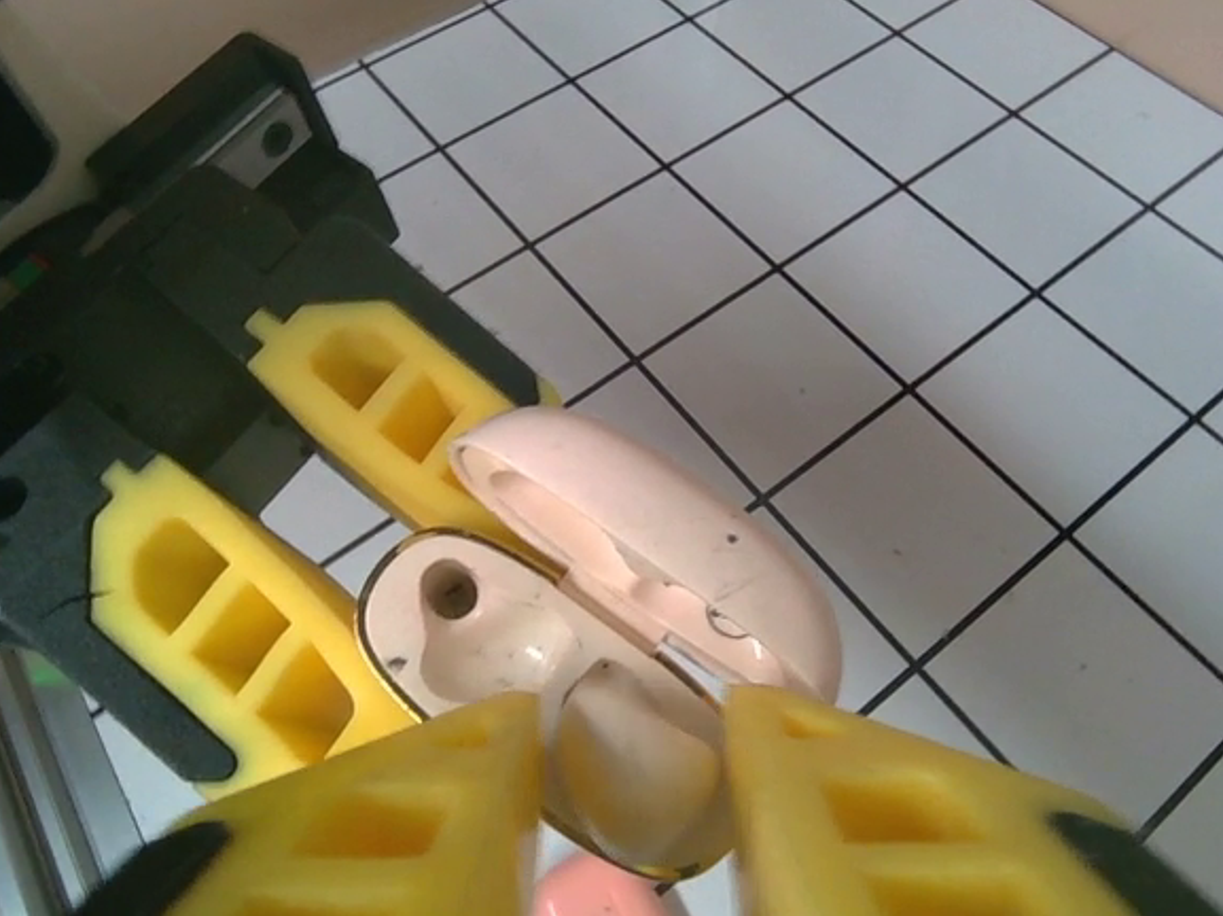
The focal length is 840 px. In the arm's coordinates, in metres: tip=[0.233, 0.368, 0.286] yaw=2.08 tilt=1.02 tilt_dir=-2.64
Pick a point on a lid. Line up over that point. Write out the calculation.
Lid: pixel (681, 565)
Spot straight below the gripper: (630, 736)
Offset right in the picture ≈ 0.006 m
Offset up in the picture ≈ 0.014 m
Picture right, in the arm's axes = (cos(yaw), sin(yaw)) = (cos(2.08), sin(2.08)) = (-0.487, 0.873)
Picture up, in the arm's axes = (-sin(yaw), cos(yaw)) = (-0.873, -0.487)
Move = offset right * picture right + offset up * picture up = 0.006 * (-0.487, 0.873) + 0.014 * (-0.873, -0.487) = (-0.015, -0.002) m
Target = tip + move = (0.233, 0.368) + (-0.015, -0.002) = (0.218, 0.366) m
Length of the move = sqrt((-0.015)^2 + (-0.002)^2) = 0.015 m
Lined up before moving (within 0.02 m)? 0.015 < 0.02, so yes
